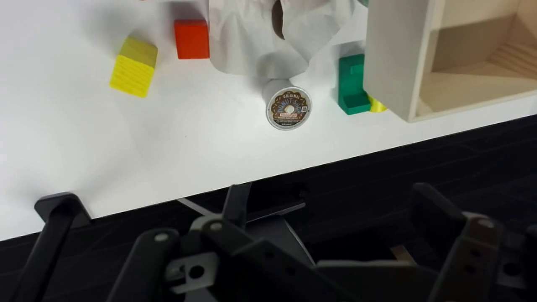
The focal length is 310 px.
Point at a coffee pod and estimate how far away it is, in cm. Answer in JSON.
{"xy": [289, 108], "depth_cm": 31.0}
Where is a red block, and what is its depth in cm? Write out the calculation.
Location: (191, 39)
Endpoints: (174, 40), (208, 39)
Size in pixels = √((208 - 174)² + (40 - 39)²) = 34 px
Physical size ≈ 2.8 cm
Depth = focal length × physical size / size in pixels = 310 × 2.8 / 34 = 25.5 cm
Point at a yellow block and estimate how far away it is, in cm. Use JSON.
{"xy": [133, 67], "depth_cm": 23.6}
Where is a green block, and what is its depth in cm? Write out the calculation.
Location: (351, 84)
Endpoints: (347, 56), (355, 113)
Size in pixels = √((355 - 347)² + (113 - 56)²) = 58 px
Physical size ≈ 6.5 cm
Depth = focal length × physical size / size in pixels = 310 × 6.5 / 58 = 34.7 cm
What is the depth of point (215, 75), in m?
0.317
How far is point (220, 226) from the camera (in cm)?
11.5
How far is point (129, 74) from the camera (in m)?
0.238
